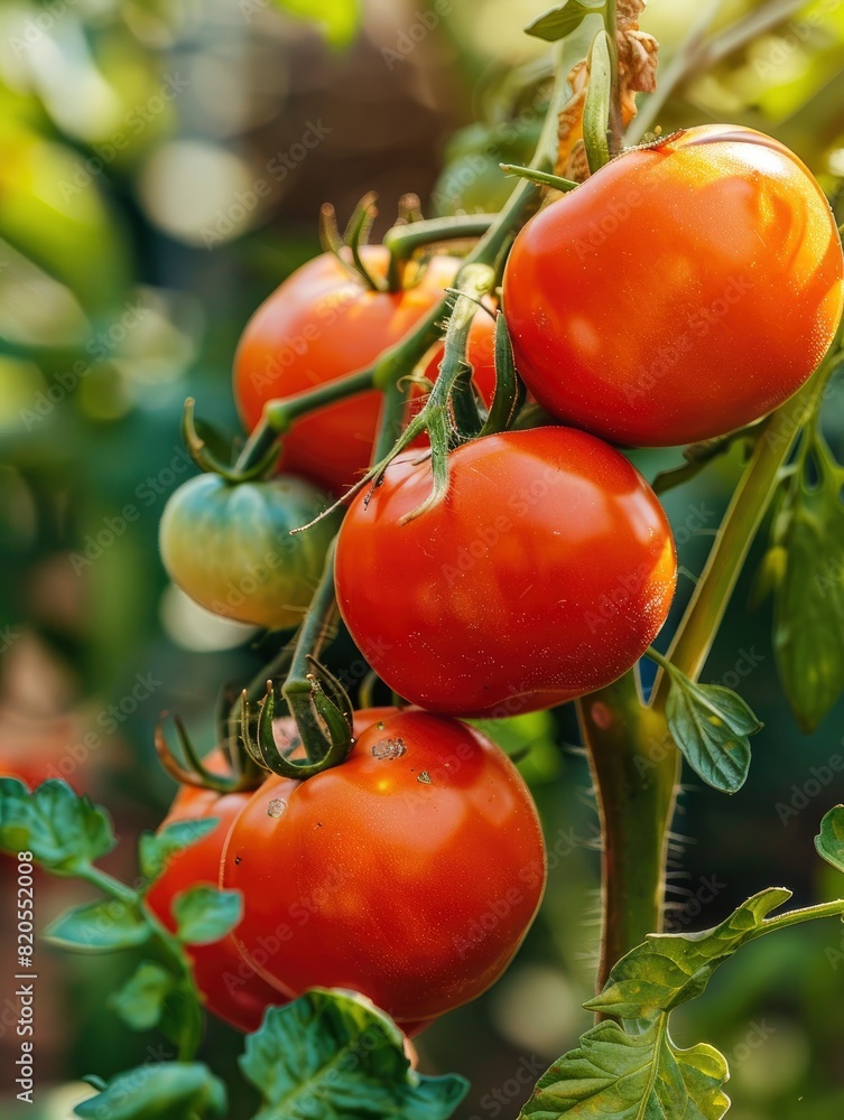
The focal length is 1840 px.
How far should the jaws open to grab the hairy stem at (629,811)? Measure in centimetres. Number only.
1.6
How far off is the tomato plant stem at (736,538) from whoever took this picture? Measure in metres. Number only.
0.434
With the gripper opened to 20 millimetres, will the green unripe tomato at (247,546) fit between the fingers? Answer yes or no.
No.
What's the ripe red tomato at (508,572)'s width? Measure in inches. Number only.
2.7
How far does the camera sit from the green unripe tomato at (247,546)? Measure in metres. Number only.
0.434
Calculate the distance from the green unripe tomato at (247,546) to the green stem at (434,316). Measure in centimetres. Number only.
7.3
